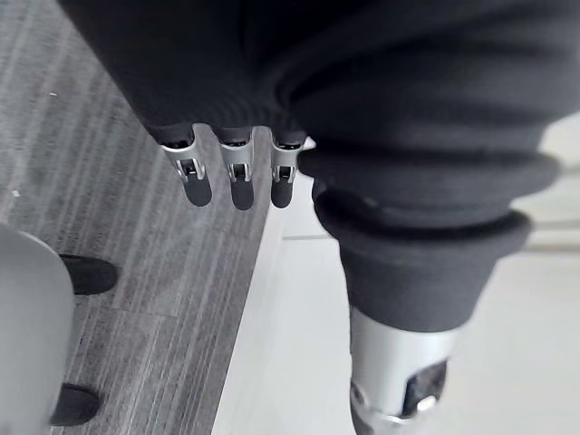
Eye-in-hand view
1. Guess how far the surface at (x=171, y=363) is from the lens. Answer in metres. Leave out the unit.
0.556
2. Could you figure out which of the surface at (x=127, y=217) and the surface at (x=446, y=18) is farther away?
surface at (x=127, y=217)
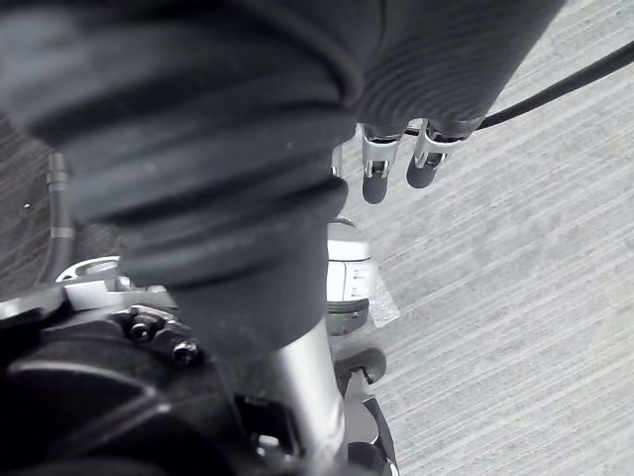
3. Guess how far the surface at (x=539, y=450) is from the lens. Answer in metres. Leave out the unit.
0.624
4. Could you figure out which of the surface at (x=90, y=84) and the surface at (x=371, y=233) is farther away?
surface at (x=371, y=233)
